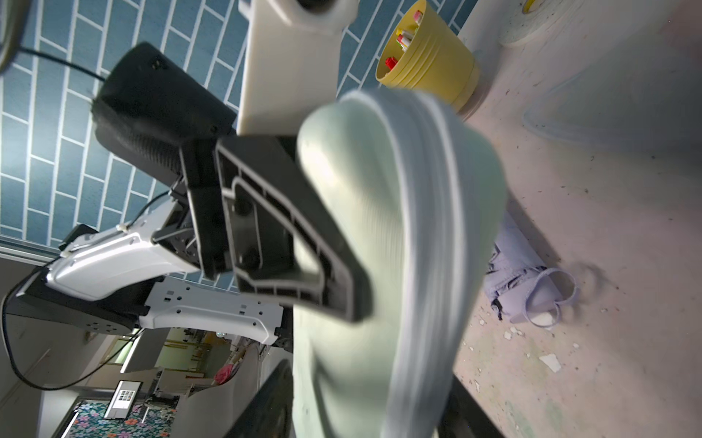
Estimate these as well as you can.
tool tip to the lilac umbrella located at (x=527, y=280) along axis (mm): 132
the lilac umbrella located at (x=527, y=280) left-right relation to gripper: right
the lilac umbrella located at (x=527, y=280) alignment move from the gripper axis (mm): right: 167; down: 63
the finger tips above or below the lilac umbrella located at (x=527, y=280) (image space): below
